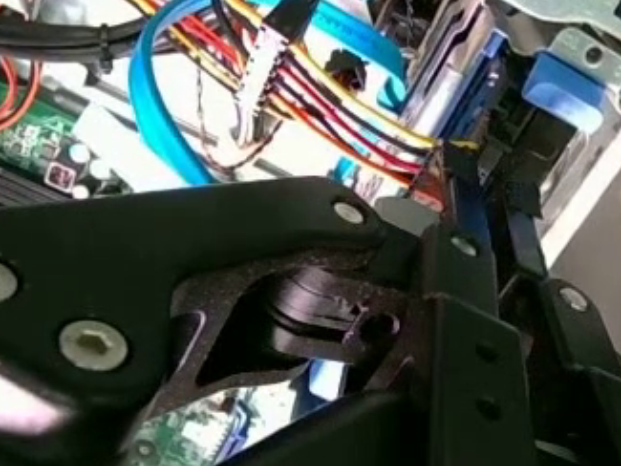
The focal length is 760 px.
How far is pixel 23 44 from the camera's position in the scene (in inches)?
9.90

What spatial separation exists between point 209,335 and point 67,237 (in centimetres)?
2.2

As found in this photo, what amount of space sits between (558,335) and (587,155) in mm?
68

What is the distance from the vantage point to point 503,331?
9.5cm

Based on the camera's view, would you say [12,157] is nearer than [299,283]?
No

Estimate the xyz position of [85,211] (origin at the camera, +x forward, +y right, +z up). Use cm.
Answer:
(8.9, -2.5, 0.2)

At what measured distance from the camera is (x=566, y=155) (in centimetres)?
16.5

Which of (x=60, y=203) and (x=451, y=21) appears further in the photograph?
(x=451, y=21)

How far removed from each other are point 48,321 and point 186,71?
0.848 feet

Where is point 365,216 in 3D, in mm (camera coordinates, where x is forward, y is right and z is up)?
(114, 9, 2)

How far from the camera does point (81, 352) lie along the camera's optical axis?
7.2 centimetres

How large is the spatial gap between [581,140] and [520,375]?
3.64 inches

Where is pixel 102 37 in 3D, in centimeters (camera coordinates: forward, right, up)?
(26.3, -6.7, 6.4)

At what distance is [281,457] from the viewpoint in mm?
75

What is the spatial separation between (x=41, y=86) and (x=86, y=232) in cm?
26.2

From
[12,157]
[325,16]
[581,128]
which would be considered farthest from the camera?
[12,157]

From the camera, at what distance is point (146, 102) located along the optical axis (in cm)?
14.2

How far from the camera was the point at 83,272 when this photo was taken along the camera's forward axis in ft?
0.26

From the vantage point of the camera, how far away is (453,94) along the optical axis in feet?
0.54

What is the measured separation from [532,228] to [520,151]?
2.6cm

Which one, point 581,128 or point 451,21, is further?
point 451,21

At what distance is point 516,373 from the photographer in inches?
3.48

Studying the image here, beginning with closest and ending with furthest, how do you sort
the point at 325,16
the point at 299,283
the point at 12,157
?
the point at 299,283, the point at 325,16, the point at 12,157
